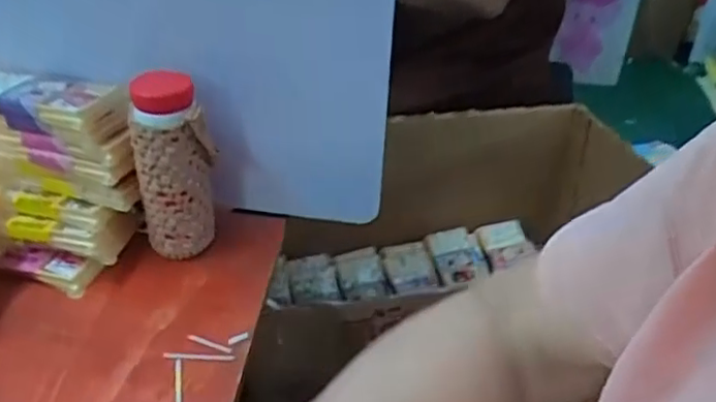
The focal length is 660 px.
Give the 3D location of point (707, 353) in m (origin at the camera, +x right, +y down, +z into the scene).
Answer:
(0.126, 0.055, 0.240)

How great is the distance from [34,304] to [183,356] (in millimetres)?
139

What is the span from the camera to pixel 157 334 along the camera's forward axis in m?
0.513

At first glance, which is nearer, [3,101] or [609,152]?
[3,101]

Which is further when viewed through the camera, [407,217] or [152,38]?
[407,217]

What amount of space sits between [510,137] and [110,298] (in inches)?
30.02

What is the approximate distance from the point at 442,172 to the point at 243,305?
2.070 feet

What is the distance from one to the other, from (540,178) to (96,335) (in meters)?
0.866

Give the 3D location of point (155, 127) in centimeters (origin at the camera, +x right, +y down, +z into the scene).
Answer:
(-15.8, -5.7, 51.8)

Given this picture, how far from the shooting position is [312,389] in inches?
28.14

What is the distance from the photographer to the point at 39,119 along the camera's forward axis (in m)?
0.525

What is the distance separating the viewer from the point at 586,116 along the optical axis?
44.04 inches

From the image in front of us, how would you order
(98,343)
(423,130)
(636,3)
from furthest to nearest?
(636,3)
(423,130)
(98,343)

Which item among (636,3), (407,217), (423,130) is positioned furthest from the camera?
(636,3)

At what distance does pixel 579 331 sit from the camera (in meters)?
0.339

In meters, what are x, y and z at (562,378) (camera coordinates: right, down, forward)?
(0.110, 0.096, 0.358)

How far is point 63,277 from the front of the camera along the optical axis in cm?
55.2

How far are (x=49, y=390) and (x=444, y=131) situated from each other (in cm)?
73.0

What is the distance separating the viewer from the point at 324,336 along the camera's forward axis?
0.699 meters

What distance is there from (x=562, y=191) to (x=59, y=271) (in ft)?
3.024

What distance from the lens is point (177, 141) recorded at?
0.521 metres

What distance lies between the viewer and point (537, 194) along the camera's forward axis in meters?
1.208

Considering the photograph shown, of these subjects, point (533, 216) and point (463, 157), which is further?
point (533, 216)
